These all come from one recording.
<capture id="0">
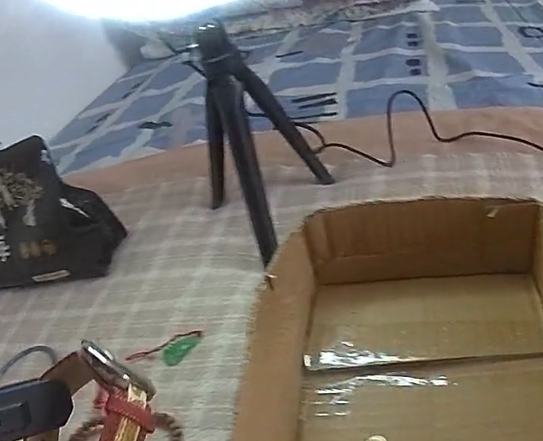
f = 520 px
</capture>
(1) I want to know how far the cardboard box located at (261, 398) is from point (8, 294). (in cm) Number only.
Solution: 38.8
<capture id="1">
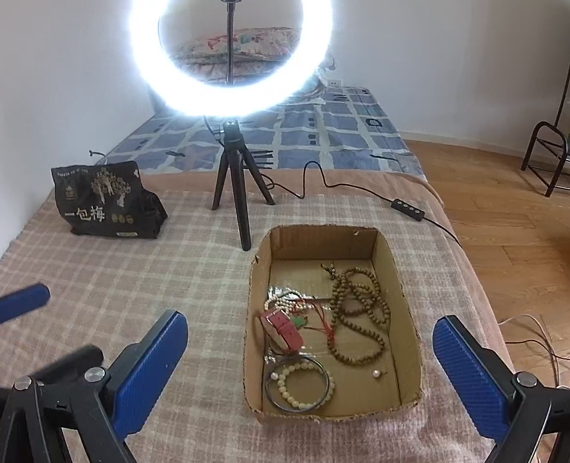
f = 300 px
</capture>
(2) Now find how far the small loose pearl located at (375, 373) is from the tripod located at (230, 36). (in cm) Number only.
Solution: 45.1
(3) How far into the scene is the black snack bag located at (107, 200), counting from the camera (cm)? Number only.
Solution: 47.7
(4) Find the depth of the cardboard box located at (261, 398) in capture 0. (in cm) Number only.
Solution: 25.7
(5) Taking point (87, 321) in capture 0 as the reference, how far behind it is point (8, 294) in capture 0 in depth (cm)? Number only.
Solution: 8.6
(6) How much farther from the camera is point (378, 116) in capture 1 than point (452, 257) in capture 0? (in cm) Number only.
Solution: 75.2
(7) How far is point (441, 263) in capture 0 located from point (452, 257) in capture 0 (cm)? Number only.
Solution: 0.8
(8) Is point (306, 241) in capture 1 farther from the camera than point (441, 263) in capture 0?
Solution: yep
